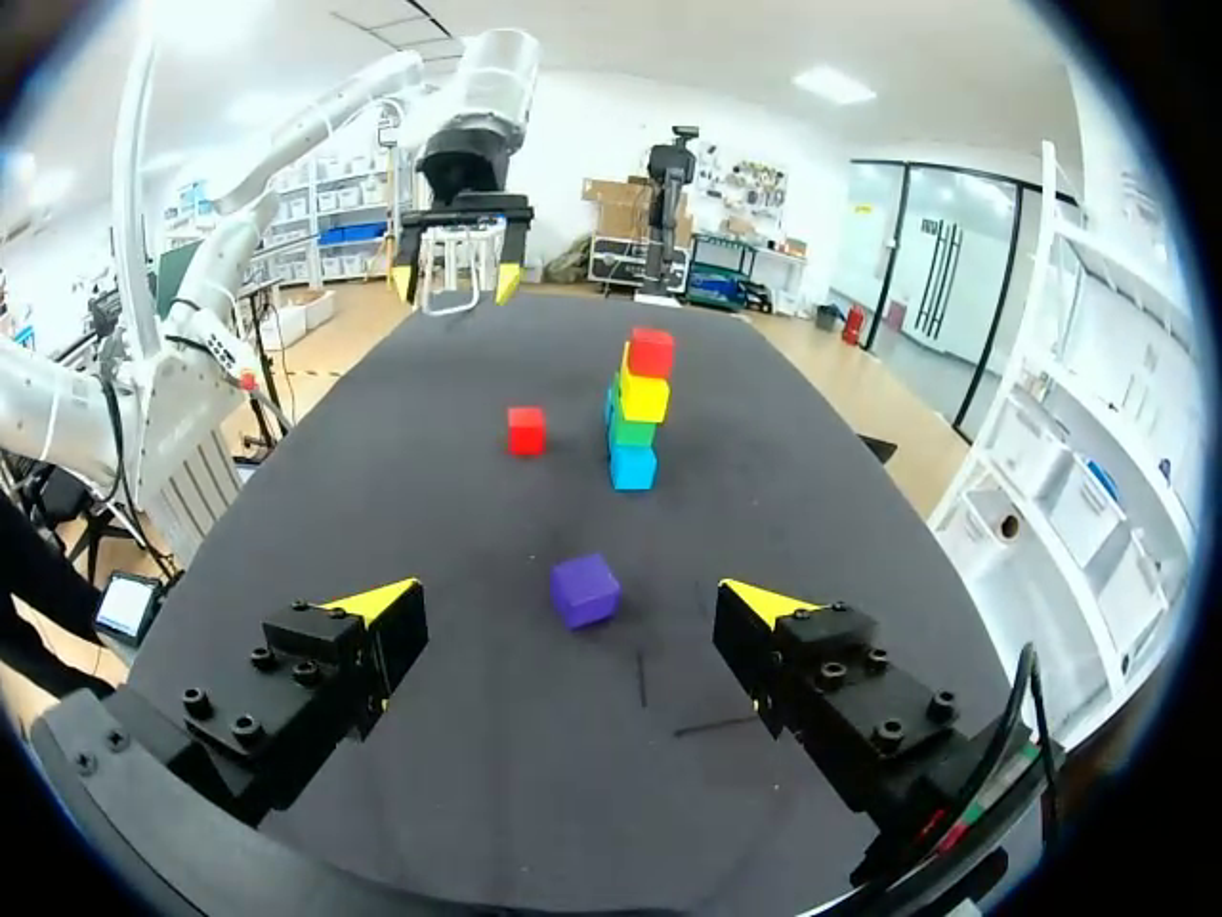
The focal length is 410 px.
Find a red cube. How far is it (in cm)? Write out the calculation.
Location: (527, 425)
Opposite edges: (526, 407), (526, 455)
Apparent size = 455 − 407 = 48 px
Actual size ≈ 4.2 cm
Distance = focal length × actual size ÷ apparent size = 410 × 4.2 ÷ 48 = 35.9 cm
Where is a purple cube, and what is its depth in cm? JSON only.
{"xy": [583, 583], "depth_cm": 21.3}
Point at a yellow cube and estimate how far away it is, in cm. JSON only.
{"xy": [642, 396], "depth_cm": 29.9}
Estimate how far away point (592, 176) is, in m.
3.73
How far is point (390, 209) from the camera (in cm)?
351.9
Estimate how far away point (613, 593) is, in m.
0.21
